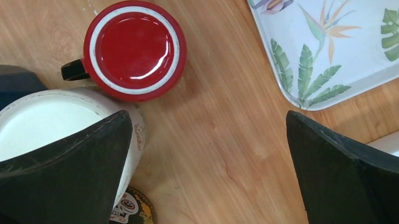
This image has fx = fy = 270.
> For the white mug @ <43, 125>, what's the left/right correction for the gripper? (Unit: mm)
Left 107 millimeters
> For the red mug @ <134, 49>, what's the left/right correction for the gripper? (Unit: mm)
Left 55 millimeters
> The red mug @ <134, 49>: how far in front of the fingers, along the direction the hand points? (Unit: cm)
7.6 centimeters
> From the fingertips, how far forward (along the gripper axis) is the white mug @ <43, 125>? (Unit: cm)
1.2 centimeters
